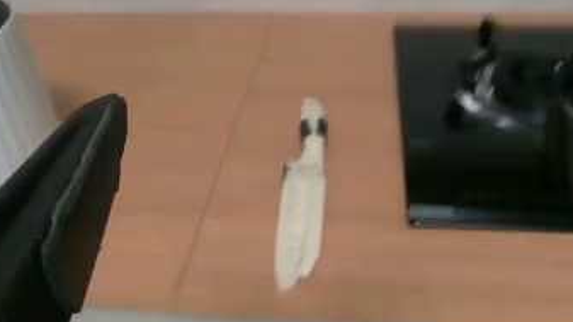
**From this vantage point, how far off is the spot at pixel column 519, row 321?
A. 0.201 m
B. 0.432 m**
B. 0.432 m

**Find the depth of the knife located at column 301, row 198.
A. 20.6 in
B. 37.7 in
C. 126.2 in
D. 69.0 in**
A. 20.6 in

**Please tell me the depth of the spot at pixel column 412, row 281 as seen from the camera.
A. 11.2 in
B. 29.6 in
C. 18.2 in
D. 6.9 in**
C. 18.2 in

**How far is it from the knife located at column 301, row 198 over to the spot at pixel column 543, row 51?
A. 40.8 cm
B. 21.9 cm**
A. 40.8 cm

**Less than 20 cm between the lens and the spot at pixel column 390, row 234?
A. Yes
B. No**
B. No

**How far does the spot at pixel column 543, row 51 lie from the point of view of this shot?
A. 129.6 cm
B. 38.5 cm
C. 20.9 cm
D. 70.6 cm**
D. 70.6 cm

